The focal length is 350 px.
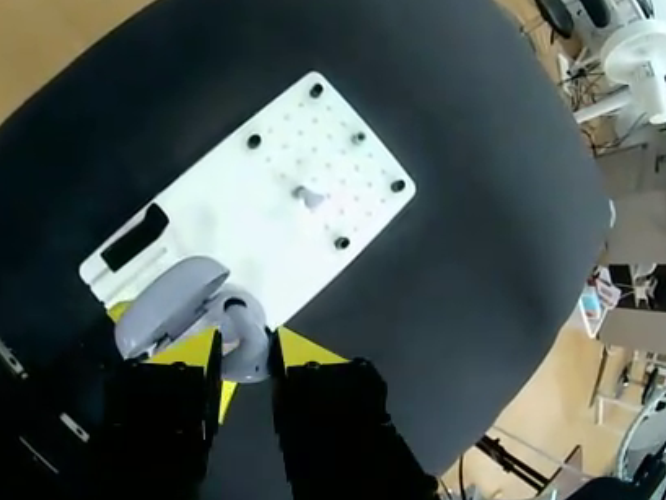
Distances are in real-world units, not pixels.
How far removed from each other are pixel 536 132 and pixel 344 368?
18.96 inches

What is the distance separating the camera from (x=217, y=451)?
294 mm

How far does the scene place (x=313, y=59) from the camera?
312 mm

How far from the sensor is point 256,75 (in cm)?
29.5

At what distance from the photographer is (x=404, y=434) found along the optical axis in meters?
0.364

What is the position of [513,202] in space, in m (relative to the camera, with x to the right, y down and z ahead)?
(0.237, -0.052, 0.400)

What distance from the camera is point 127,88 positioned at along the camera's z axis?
0.257 meters

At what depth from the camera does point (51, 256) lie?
0.240 meters

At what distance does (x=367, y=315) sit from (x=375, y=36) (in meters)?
0.300

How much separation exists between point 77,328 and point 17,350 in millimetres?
86

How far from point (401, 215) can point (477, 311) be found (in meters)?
0.158

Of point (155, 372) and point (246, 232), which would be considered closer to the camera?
point (155, 372)

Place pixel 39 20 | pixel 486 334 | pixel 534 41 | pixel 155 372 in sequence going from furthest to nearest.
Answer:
pixel 534 41, pixel 39 20, pixel 486 334, pixel 155 372

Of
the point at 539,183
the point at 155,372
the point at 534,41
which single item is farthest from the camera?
the point at 534,41

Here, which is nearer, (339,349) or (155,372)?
(155,372)

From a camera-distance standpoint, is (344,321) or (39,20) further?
(39,20)

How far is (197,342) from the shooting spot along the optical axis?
99mm

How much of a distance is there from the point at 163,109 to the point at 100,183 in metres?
0.091

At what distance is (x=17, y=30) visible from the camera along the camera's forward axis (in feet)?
2.256

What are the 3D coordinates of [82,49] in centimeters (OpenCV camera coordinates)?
(-84.1, -68.8, 80.5)

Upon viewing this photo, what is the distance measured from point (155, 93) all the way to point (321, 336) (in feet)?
0.919

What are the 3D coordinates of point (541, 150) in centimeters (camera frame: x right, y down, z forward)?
(31.2, -12.8, 42.2)

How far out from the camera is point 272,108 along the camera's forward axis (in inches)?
11.60
